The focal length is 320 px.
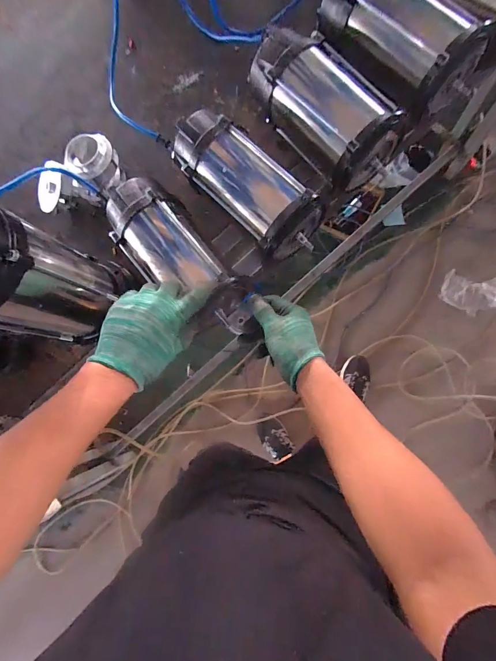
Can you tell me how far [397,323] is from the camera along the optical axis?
4.202 ft

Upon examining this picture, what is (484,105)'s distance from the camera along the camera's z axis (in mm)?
1073

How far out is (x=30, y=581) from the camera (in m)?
1.352

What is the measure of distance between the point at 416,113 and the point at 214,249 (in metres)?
0.387

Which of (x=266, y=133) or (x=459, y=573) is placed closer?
(x=459, y=573)

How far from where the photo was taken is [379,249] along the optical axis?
139.4 centimetres

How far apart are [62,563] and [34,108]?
171.0cm

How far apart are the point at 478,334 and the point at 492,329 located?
49 millimetres

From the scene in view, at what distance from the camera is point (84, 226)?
672 mm

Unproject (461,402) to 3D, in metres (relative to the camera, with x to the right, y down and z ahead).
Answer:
(0.813, 0.274, 1.235)

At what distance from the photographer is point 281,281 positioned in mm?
1334

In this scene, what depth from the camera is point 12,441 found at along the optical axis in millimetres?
305

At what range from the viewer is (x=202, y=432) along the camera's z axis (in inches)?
54.80

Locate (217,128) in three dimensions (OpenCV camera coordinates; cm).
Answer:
(-4.7, -31.2, 50.1)

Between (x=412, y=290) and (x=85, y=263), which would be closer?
(x=85, y=263)

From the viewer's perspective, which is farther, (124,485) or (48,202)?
(124,485)

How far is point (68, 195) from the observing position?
24.90 inches

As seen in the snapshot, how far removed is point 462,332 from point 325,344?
559 mm

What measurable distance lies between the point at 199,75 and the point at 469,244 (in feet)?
4.157

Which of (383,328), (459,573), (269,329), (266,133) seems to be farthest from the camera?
(383,328)

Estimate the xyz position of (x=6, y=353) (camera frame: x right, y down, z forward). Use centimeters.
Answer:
(-41.5, 4.0, 55.4)

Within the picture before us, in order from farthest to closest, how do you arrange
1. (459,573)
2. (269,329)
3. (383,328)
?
(383,328), (269,329), (459,573)

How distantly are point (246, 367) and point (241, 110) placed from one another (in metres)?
0.914
